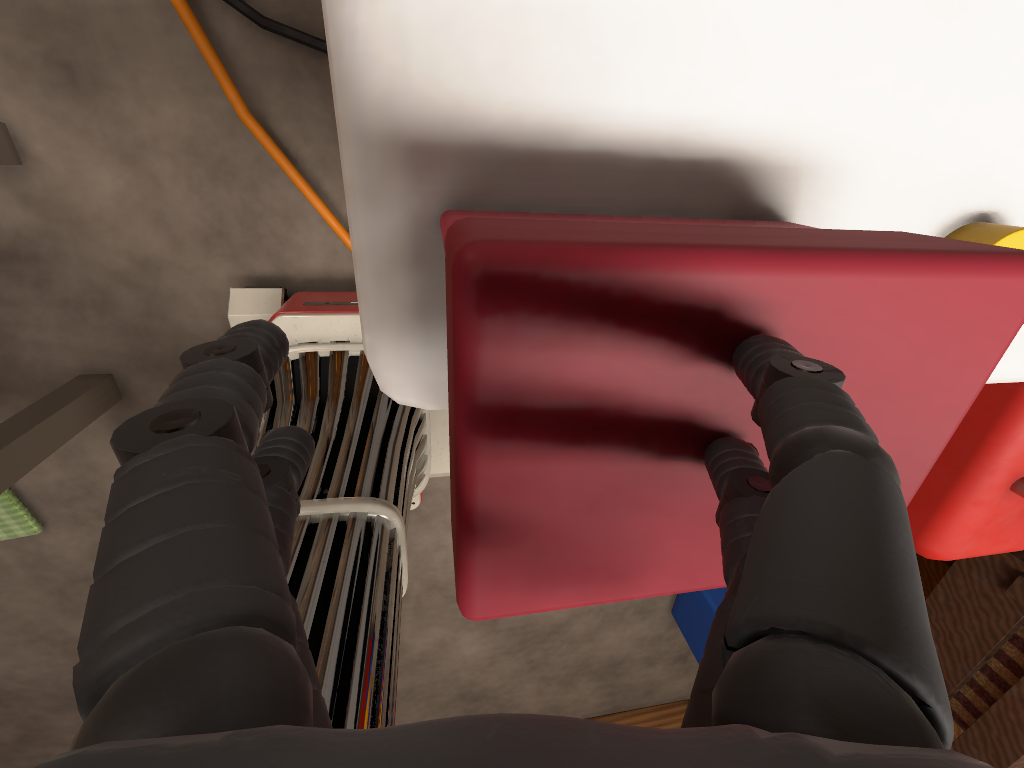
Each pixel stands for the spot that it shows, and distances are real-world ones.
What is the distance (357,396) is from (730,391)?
753 mm

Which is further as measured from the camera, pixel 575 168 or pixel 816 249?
pixel 575 168

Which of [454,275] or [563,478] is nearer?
[454,275]

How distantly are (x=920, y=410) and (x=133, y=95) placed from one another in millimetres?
1217

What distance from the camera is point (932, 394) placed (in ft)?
0.504

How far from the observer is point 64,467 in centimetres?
111.6

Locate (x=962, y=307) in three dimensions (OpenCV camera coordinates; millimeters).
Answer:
(146, -25, 137)

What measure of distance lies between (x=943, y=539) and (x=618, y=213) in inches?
45.24

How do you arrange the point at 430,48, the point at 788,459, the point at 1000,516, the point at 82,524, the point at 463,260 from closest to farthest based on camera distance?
1. the point at 788,459
2. the point at 463,260
3. the point at 430,48
4. the point at 1000,516
5. the point at 82,524

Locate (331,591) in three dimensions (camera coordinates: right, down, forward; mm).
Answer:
(-206, 237, 484)

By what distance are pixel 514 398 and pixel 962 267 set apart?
0.474ft

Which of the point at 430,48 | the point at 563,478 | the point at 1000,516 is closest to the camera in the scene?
the point at 563,478

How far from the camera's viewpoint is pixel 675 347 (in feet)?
0.410

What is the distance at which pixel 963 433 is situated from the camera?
83.1 cm

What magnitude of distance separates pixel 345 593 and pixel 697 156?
1.718 feet

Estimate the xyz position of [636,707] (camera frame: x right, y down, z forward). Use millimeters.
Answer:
(677, 1760, 2302)

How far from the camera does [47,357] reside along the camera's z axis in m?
0.986

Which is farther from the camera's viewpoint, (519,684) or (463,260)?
(519,684)

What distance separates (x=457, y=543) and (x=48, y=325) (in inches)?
51.83

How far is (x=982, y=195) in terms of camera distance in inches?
10.06

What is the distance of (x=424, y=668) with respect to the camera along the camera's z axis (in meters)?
1.802

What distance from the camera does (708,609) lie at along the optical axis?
1.637 m

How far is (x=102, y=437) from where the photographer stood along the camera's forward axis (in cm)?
109.6
